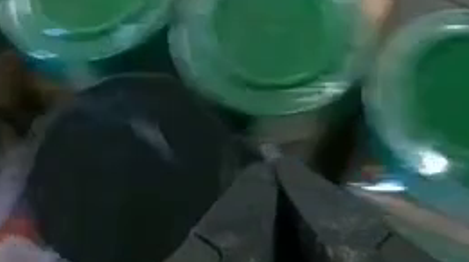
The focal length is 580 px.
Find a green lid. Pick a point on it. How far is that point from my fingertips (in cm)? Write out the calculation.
Where the fingertips would meet: pixel (275, 184), depth ≈ 11.0 cm
Green lid: pixel (272, 36), depth ≈ 13.0 cm
Forward = object depth - fingertip depth = 13.0 - 11.0 = 2.0 cm
Right of the fingertips ≈ 0.1 cm
Down from the fingertips ≈ -2.9 cm
Total distance = √(forward² + right² + down²) = √(2.0² + 0.1² + (-2.9)²) = 3.5 cm
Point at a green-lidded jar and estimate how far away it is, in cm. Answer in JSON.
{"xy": [83, 9], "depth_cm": 13.7}
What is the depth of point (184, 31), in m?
0.13
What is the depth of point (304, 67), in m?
0.13
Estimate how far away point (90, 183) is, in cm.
11.3
